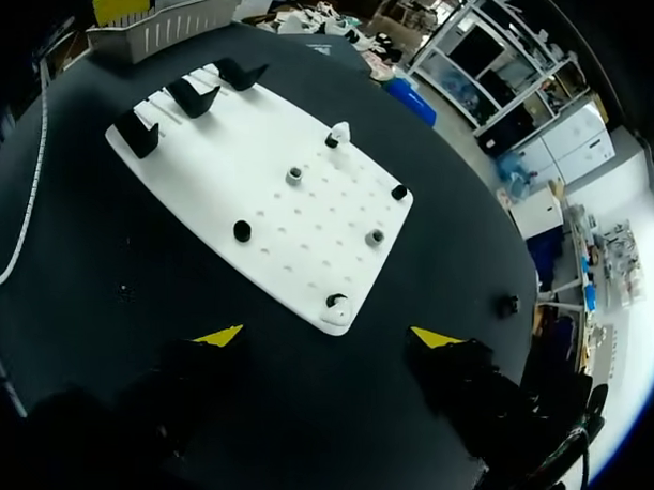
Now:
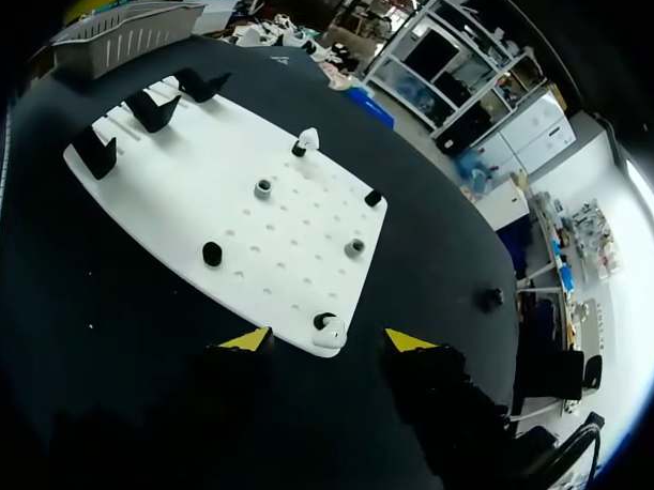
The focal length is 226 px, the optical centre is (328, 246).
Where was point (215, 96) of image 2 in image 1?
[254, 85]
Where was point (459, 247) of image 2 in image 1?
[482, 250]
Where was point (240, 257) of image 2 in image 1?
[267, 236]
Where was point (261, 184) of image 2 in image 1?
[293, 171]
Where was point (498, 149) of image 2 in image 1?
[538, 154]
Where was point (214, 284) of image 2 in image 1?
[241, 258]
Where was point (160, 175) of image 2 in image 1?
[199, 158]
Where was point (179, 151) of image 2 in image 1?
[218, 136]
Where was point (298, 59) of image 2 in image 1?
[340, 48]
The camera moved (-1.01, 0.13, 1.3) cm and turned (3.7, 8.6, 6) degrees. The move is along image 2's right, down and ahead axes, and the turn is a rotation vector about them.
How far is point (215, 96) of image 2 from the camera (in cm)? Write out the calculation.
Match in image 1: (254, 85)
Lens distortion: too large to triangulate
Depth by eye ≈ 17.5 cm
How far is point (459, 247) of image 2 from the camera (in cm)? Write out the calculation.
Match in image 1: (482, 250)
Lens distortion: too large to triangulate
Depth by eye ≈ 27.4 cm
